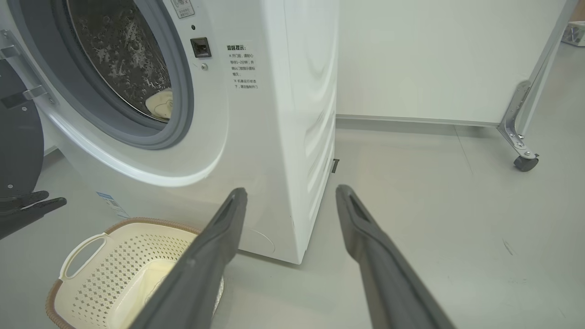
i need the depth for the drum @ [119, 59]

0.502 meters

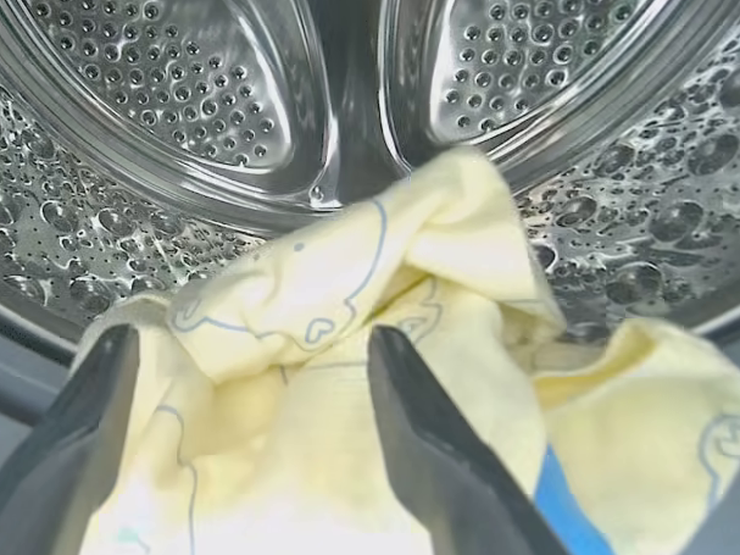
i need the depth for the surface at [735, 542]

0.147 meters

